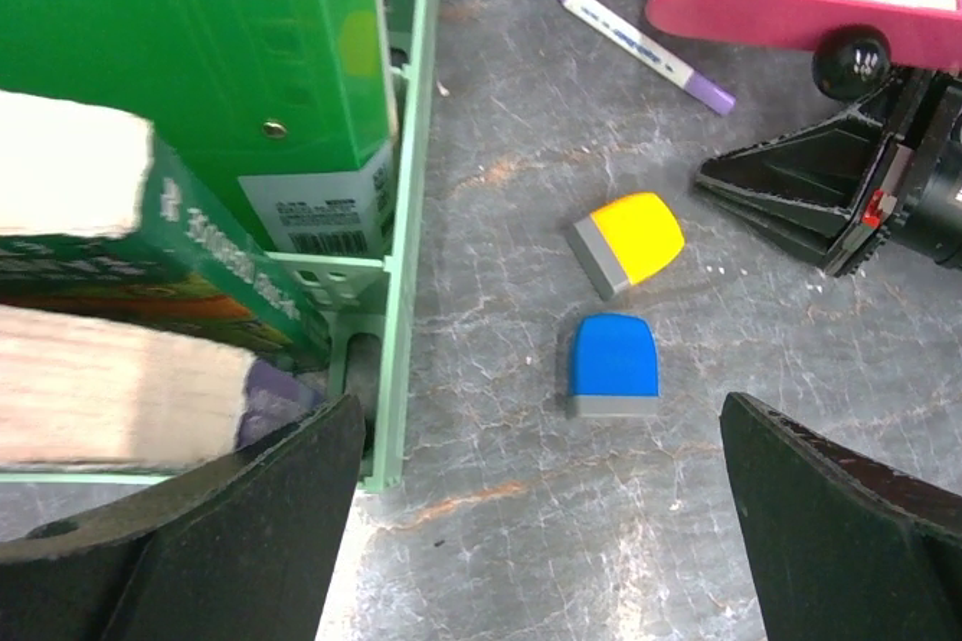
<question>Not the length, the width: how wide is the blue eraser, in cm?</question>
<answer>4.5 centimetres</answer>
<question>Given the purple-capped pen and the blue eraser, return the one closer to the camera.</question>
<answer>the blue eraser</answer>
